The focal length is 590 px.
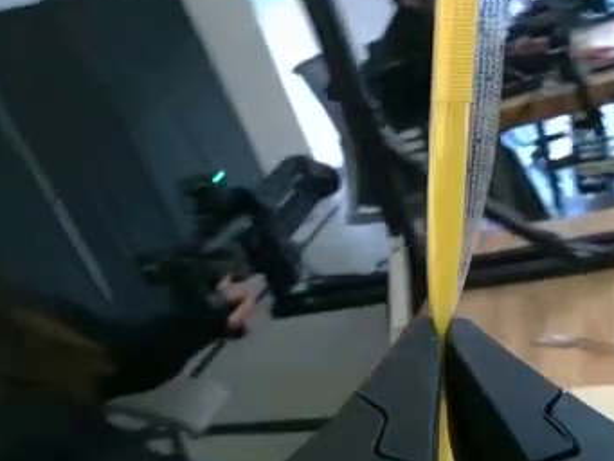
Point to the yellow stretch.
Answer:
(449, 292)

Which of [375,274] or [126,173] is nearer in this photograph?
[375,274]

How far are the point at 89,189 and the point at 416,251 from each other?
7.050 ft

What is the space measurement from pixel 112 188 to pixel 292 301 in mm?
2009

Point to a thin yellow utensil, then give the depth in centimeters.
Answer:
(454, 130), 9.8 centimeters

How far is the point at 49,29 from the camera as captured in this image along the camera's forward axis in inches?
110.33

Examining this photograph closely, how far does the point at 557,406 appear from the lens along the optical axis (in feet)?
0.222

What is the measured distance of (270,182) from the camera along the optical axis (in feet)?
3.245

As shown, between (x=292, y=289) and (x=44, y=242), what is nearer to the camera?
(x=292, y=289)

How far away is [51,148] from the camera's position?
262.0cm

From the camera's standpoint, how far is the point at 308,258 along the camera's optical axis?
3.233 ft

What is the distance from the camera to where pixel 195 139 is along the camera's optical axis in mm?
3307

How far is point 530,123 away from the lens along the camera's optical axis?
5.287 feet

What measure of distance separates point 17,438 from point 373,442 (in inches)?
30.88

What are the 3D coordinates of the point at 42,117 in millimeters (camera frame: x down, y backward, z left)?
(-464, -2639, 1082)

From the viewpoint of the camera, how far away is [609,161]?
54.3 centimetres

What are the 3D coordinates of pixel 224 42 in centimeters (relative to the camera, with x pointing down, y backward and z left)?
(-108.8, -354.7, 46.3)

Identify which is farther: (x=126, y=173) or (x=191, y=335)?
(x=126, y=173)

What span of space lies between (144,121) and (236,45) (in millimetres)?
825
